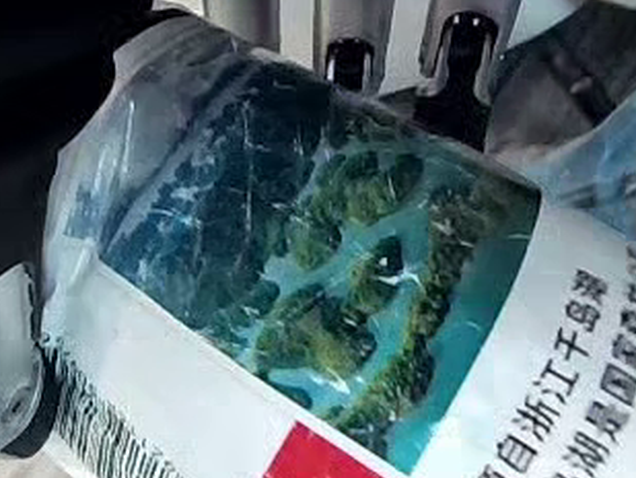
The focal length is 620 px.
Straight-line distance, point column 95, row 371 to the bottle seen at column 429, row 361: 46 mm.
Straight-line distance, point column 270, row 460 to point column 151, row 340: 22 mm.
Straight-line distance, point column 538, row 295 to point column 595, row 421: 15 mm.
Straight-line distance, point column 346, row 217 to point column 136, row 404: 39 mm.
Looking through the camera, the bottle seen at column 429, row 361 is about 78 mm away.
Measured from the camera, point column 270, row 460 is 80 mm away.
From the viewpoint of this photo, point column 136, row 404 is 85 mm away.
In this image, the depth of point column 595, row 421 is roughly 77 mm.
